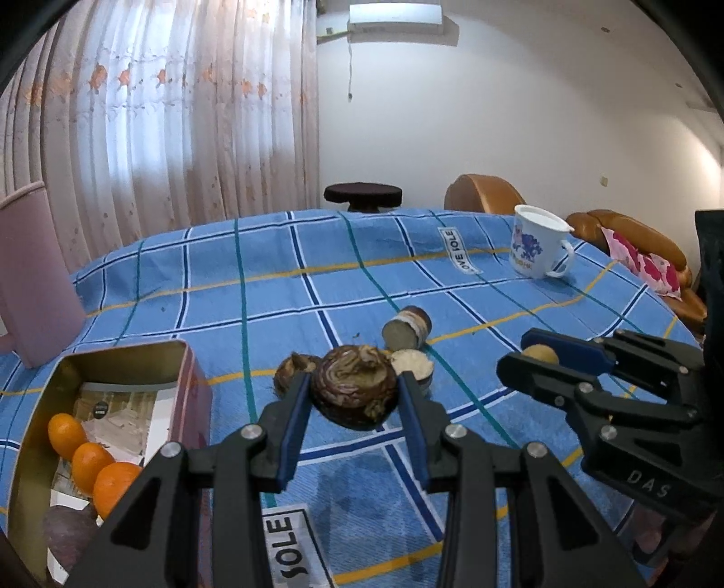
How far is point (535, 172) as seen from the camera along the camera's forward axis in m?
1.937

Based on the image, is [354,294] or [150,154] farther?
[150,154]

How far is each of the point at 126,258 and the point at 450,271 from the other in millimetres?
472

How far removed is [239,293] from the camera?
1.000ft

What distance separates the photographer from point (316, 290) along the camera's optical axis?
0.314 m

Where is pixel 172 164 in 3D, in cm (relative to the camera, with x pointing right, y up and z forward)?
(-79.0, 63.0, 89.1)

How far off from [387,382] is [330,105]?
103.55 inches

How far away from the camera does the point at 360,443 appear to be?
15.8cm

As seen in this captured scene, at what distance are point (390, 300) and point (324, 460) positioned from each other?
19.1 centimetres

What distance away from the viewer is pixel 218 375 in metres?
0.200

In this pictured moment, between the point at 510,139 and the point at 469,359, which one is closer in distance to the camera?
the point at 469,359

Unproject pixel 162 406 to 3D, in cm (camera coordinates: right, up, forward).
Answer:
(-14.7, -7.5, 16.6)

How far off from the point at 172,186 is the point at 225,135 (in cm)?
42.3

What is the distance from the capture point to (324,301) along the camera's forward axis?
0.968ft

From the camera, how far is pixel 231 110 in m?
1.077

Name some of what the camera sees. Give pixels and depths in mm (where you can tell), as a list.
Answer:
- dark brown corm [355,391]: 104 mm
- tin [113,358]
- blue checked cloth [272,290]: 310 mm

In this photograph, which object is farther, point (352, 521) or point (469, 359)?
point (469, 359)

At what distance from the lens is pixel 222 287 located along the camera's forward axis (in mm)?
310
